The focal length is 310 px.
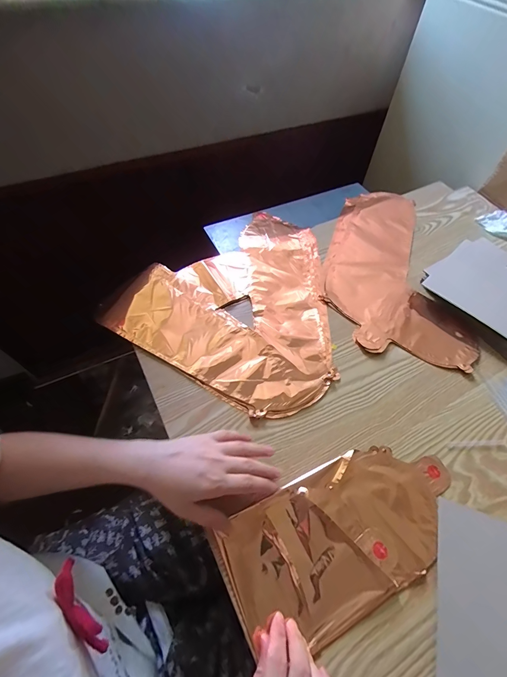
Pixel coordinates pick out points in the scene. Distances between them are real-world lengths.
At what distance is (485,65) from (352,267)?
2.308 feet

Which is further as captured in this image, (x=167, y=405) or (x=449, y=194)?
(x=449, y=194)

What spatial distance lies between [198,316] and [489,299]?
1.611 ft

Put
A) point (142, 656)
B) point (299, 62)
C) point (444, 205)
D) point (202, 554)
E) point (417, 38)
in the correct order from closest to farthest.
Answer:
point (142, 656) → point (202, 554) → point (444, 205) → point (417, 38) → point (299, 62)

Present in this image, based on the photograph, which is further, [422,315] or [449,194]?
[449,194]

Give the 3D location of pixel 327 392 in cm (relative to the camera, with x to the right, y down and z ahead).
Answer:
(10.4, 7.6, 44.3)

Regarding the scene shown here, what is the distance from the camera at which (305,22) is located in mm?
808

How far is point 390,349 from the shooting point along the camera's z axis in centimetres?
48.8

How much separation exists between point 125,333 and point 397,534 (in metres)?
0.444

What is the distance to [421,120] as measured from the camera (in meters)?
0.921

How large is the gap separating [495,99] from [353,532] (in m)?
1.107

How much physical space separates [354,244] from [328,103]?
0.726m

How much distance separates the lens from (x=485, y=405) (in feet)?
1.461

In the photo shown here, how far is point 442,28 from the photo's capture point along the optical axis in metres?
0.746

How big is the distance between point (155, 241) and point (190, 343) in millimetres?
578

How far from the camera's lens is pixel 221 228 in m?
0.661

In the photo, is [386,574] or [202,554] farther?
[202,554]

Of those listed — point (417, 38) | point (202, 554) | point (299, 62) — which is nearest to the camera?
point (202, 554)

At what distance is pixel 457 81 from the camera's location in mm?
825

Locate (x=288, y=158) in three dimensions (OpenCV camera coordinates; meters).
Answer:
(0.111, -0.566, 0.986)

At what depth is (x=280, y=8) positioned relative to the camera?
752 millimetres

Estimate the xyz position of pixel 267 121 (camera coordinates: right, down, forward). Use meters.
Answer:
(0.045, -0.680, 0.983)

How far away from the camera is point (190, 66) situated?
686mm
